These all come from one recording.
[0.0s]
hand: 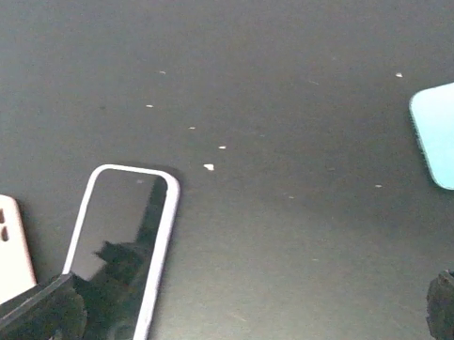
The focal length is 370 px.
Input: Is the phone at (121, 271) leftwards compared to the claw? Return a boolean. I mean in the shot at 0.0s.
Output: True
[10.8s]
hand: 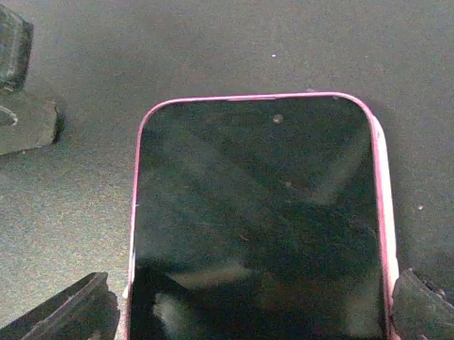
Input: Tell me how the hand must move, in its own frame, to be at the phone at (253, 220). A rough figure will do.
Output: Left: 1 millimetre, then up: 12 millimetres, then forward: 16 millimetres
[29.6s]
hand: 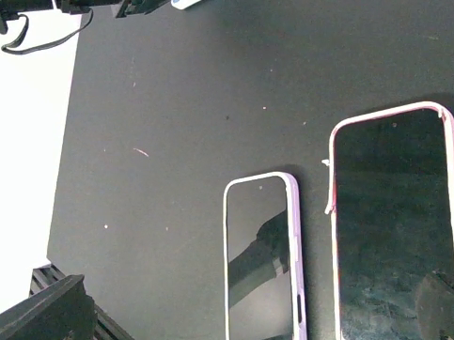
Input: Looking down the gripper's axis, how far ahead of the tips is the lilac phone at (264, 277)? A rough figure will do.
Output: 141 millimetres
